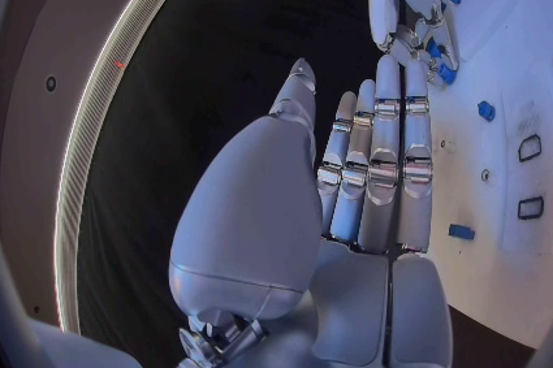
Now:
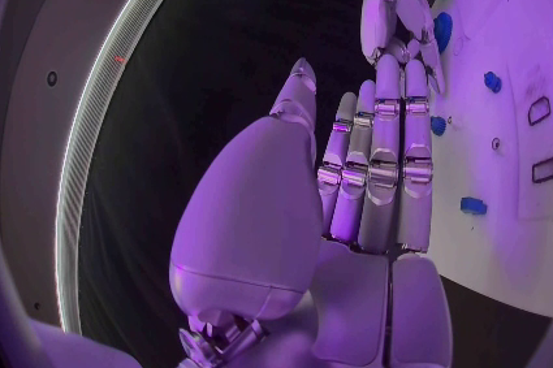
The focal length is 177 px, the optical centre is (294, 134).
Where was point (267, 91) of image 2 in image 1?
[264, 100]
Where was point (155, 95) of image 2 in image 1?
[153, 100]
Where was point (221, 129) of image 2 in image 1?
[219, 136]
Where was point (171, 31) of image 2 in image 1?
[169, 37]
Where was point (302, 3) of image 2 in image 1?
[300, 11]
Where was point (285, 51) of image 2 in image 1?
[282, 59]
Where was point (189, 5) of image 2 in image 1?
[187, 11]
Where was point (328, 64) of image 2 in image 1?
[325, 73]
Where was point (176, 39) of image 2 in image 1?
[174, 45]
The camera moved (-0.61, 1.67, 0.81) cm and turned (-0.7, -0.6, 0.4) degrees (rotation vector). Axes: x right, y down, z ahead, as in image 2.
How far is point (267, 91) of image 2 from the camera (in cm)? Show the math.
In image 1: (264, 100)
Lens distortion: too large to triangulate
Depth ≈ 65.0 cm
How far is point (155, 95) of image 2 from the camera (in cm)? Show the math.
In image 1: (153, 100)
Lens distortion: too large to triangulate
Depth ≈ 72.3 cm
